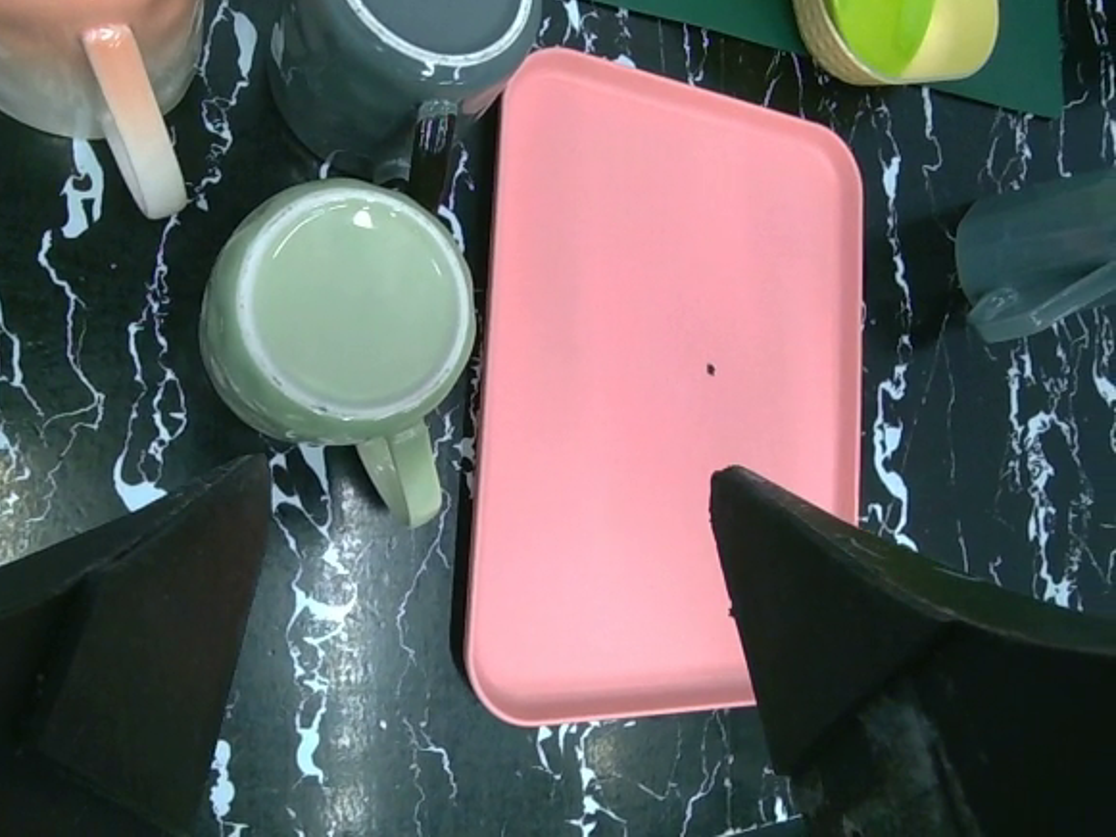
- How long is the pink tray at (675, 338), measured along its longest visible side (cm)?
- About 31 centimetres.
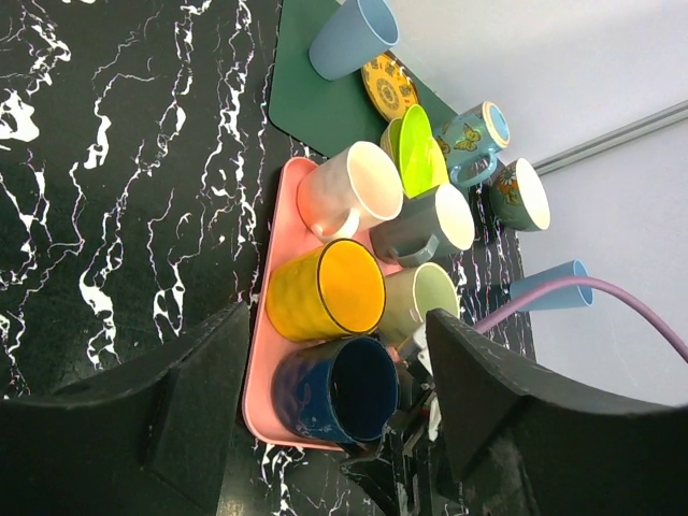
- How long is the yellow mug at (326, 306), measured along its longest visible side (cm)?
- About 11 centimetres.
